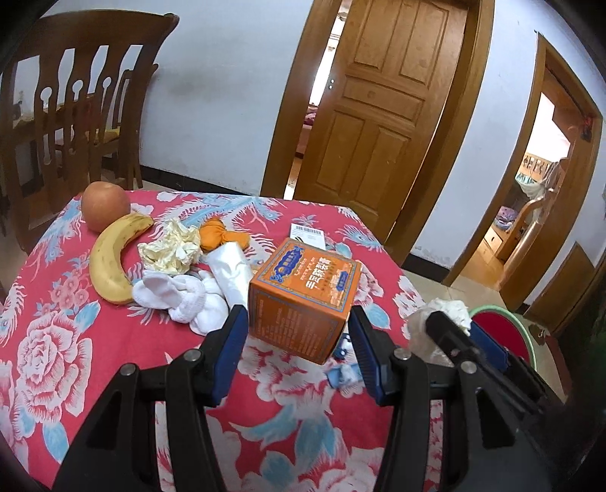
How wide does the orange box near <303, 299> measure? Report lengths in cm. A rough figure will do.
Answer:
5
